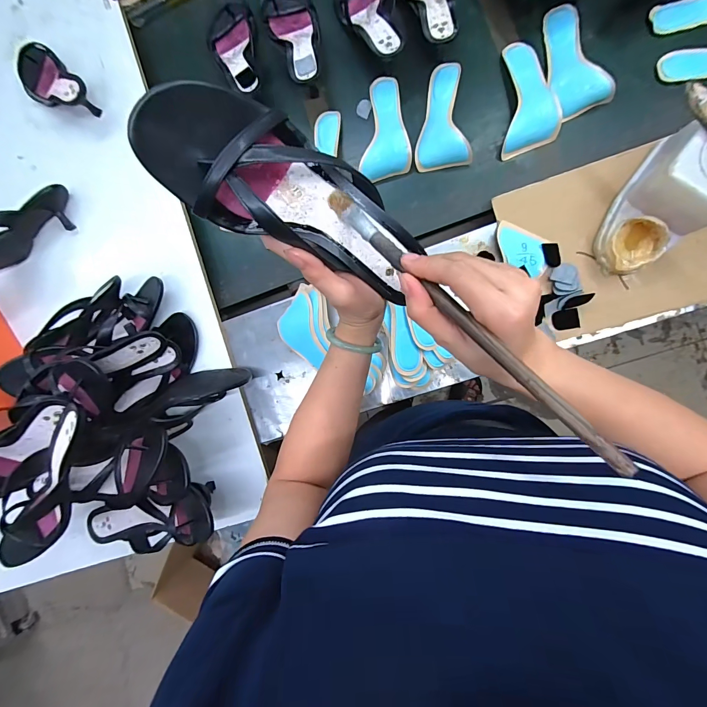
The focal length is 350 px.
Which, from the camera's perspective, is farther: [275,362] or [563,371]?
[275,362]

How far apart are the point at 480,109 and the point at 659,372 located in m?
1.134

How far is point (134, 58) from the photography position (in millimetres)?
671

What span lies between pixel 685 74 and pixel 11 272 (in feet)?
4.058

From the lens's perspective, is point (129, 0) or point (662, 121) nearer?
point (662, 121)

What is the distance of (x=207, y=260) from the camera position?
645mm

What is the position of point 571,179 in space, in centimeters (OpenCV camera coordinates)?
(33.6, -26.8, 53.6)

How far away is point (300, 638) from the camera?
17.4 cm

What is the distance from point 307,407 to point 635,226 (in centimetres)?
53.7

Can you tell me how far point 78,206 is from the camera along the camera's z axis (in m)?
0.670

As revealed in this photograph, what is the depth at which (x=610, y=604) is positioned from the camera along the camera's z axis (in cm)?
15.6

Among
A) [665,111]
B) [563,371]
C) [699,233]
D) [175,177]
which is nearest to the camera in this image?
[175,177]

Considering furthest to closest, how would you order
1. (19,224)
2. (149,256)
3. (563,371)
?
(149,256) > (19,224) > (563,371)

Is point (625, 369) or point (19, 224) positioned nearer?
point (19, 224)

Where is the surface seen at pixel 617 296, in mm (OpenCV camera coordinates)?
(402, -86, 530)

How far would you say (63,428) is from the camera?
1.456 ft

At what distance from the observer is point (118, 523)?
1.855 feet

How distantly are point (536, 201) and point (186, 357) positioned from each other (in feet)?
2.055

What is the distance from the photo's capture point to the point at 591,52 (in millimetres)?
564

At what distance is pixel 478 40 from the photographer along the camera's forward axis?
58.7 centimetres

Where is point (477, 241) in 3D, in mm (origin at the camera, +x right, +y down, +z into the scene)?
(201, -182, 564)

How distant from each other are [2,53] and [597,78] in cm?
109.1

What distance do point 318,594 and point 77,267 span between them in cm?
80.9
